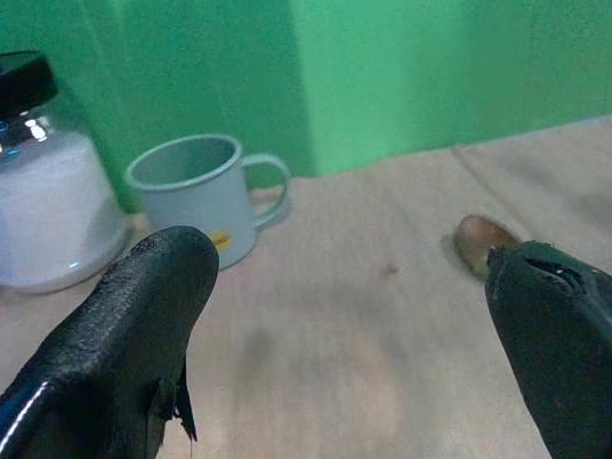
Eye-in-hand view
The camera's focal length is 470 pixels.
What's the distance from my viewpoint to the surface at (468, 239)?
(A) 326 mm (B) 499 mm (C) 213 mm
(A)
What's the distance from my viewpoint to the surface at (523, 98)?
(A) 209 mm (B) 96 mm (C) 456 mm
(C)
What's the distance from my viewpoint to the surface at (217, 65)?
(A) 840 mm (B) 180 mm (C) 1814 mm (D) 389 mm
(D)
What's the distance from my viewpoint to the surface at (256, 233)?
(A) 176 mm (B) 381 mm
(B)
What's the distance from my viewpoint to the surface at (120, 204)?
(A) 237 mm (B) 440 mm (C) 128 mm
(B)
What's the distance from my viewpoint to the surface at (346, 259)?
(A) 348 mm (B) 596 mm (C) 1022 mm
(A)
